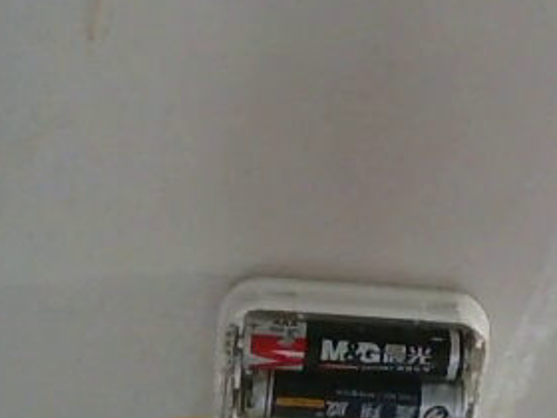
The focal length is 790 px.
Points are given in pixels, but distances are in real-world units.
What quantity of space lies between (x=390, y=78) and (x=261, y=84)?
0.024m

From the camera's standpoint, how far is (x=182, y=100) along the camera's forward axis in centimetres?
15.0

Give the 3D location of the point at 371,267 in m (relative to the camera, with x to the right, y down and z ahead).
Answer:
(0.019, 0.012, 0.158)

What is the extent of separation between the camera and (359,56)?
0.145 m

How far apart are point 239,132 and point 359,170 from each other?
0.078ft

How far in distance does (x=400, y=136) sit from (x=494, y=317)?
4.4cm

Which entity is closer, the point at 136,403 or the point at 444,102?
the point at 444,102

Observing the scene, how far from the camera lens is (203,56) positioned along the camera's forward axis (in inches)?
5.80

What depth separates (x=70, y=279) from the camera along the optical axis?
163 mm

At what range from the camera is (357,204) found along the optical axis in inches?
6.05

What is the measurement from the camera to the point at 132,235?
15.9 cm

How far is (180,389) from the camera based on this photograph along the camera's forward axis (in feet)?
0.554

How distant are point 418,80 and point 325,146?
2.2 centimetres

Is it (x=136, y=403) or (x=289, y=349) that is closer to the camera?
(x=289, y=349)

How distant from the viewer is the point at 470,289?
0.158 m

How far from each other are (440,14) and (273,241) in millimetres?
55

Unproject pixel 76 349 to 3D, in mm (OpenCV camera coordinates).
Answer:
(-39, 28, 167)

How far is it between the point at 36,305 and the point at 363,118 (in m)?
0.074

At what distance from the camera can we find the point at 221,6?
14.4 centimetres

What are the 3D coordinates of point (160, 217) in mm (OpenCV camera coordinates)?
(-22, 2, 157)
